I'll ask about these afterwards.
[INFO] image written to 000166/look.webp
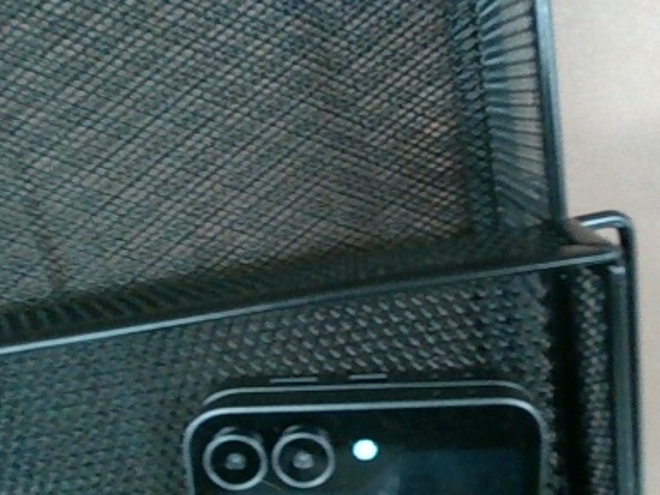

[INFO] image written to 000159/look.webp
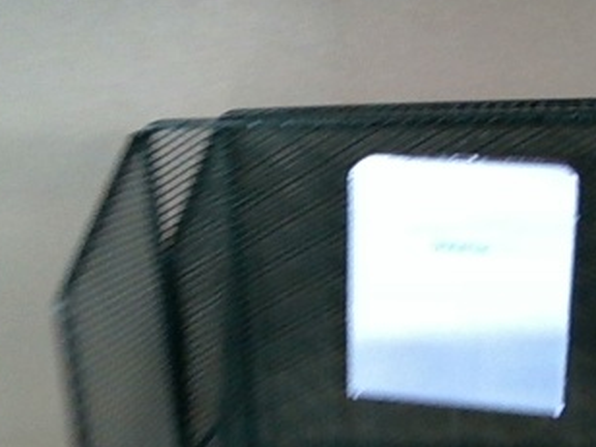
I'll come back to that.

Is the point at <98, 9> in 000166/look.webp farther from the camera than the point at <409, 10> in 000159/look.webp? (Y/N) N
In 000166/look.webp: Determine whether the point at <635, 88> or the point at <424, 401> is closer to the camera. the point at <424, 401>
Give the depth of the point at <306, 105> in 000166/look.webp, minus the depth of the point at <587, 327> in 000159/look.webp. -6.3 cm
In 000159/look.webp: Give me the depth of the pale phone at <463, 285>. ~24.5 cm
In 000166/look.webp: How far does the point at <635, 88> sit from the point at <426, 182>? ~8.8 cm
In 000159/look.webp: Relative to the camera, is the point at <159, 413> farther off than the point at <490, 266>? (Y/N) Y
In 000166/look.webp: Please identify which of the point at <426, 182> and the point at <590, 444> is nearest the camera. the point at <590, 444>
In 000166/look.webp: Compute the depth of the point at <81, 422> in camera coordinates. ~24.6 cm
